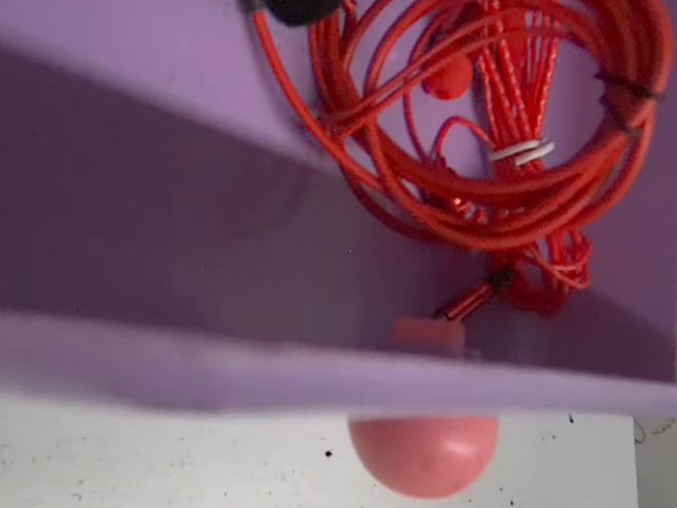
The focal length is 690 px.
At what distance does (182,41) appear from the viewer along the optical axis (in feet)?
0.387

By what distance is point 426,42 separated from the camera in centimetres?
16.1

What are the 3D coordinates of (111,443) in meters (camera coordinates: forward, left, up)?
(0.187, 0.065, -0.050)

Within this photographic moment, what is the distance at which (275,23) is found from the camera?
135 millimetres

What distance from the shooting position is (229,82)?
12.8 cm

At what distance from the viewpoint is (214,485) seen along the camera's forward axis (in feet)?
0.718

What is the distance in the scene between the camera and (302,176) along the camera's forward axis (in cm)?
14.5

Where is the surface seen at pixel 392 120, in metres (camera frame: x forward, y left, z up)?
(0.161, -0.010, 0.028)

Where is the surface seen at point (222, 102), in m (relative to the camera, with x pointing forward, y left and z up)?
(0.126, 0.022, 0.026)

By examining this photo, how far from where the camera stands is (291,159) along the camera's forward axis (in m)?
0.143

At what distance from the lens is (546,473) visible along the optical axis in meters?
0.435

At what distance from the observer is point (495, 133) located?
197mm
